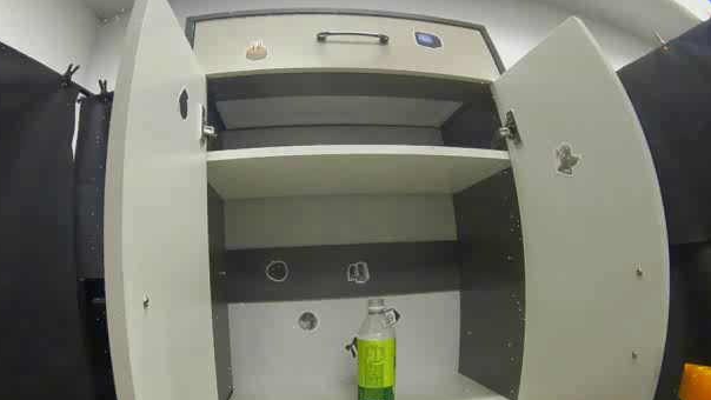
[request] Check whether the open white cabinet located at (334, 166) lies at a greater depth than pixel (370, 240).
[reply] no
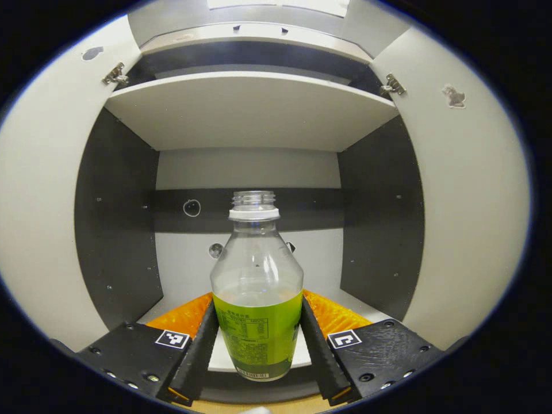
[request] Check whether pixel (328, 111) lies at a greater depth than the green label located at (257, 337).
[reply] yes
